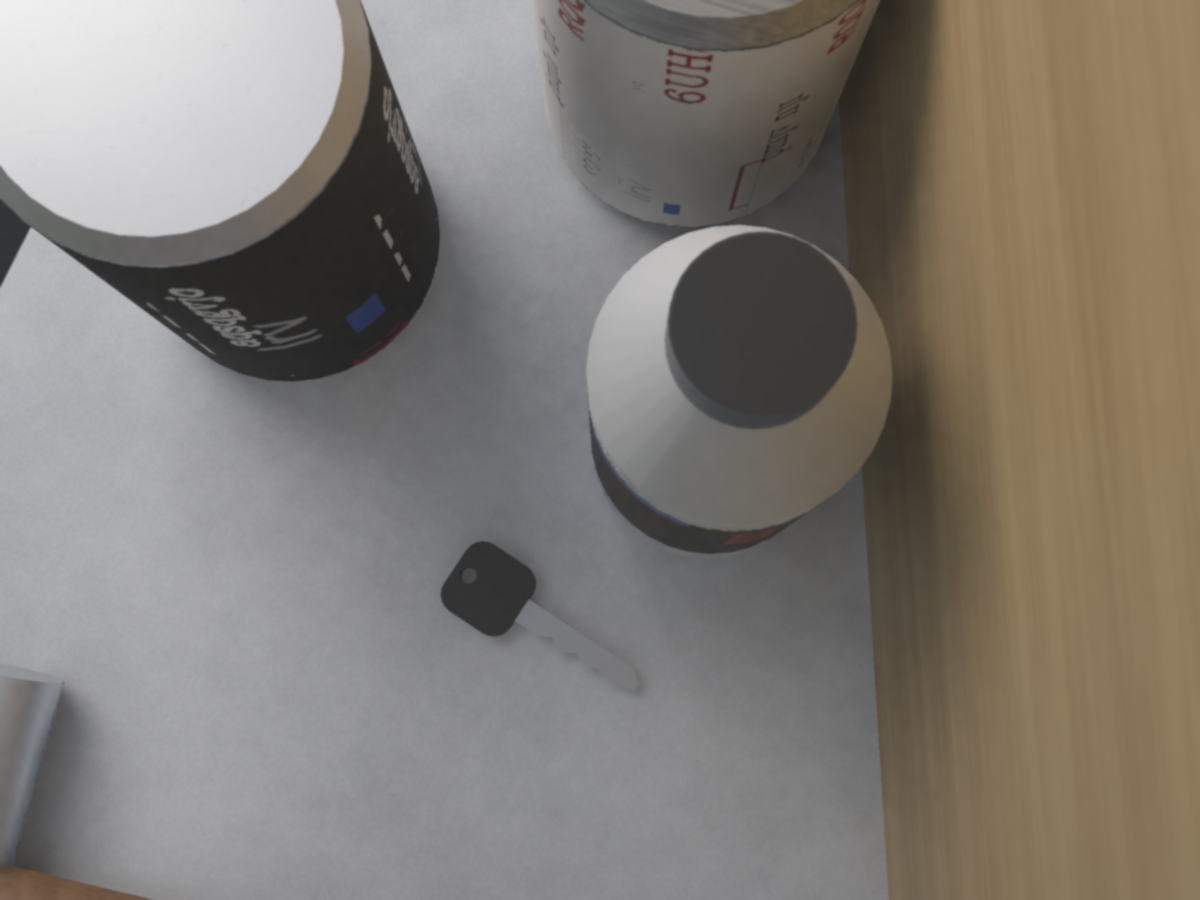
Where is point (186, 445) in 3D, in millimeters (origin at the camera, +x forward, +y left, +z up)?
(337, 104, 1)

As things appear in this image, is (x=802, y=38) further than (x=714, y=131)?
No

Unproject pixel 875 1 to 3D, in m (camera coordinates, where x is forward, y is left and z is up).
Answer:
(0.256, -0.053, 0.086)

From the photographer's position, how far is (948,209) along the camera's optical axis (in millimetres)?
246

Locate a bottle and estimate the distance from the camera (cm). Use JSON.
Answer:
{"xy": [732, 388], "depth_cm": 21.1}

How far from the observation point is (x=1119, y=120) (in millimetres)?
165

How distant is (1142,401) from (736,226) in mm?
107

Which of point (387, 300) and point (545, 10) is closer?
point (545, 10)

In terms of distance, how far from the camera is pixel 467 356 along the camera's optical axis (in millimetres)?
340

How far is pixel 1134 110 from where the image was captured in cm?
16.1

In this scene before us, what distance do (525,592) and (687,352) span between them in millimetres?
130

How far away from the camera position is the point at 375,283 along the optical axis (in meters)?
0.295

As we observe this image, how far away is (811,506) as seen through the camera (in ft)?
0.808

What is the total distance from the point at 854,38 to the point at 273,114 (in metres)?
0.113

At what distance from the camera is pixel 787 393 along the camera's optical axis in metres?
0.211

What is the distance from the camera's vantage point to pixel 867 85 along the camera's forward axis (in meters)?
0.313

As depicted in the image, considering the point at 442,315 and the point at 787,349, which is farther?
the point at 442,315

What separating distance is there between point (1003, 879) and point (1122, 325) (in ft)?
0.345
